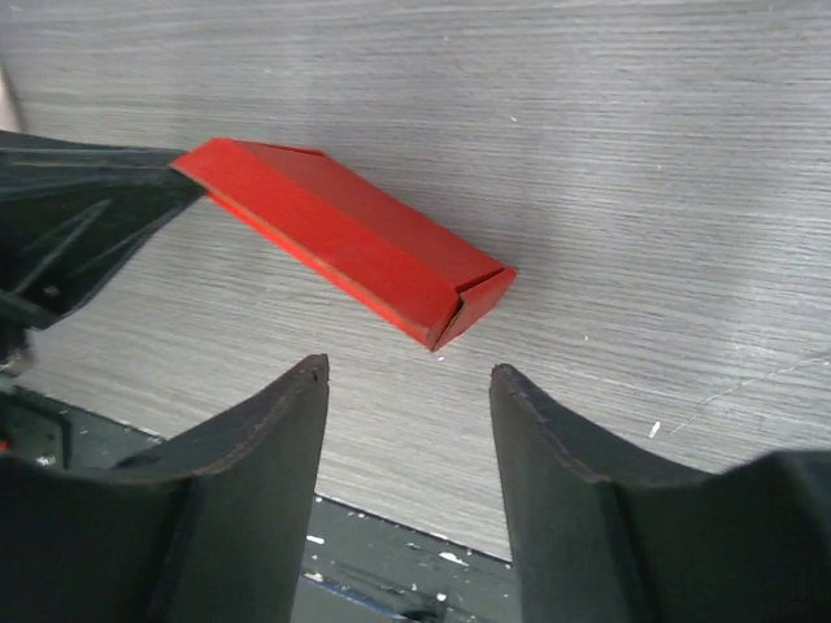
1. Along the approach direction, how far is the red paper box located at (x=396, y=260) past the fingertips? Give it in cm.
5.2 cm
